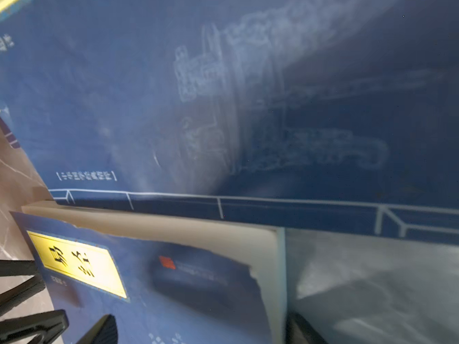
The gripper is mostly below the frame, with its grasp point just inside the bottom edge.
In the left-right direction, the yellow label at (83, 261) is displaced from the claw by 64 mm left.
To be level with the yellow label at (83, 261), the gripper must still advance 40 mm.
